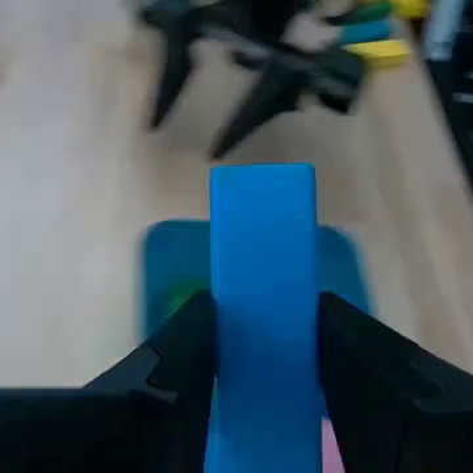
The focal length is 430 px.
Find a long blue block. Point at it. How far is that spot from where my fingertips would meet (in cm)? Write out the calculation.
Where the fingertips would meet: at (253, 315), depth: about 11.0 cm
Long blue block: at (264, 439), depth: about 9.1 cm
Ahead = object depth - fingertip depth = 9.1 - 11.0 = -1.9 cm
Right of the fingertips: about 0.1 cm
Down from the fingertips: about 2.3 cm
Total distance = sqrt(ahead^2 + right^2 + down^2) = sqrt((-1.9)^2 + 0.1^2 + 2.3^2) = 3.0 cm
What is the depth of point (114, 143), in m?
0.333
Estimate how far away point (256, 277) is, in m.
0.092
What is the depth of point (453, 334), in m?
0.312
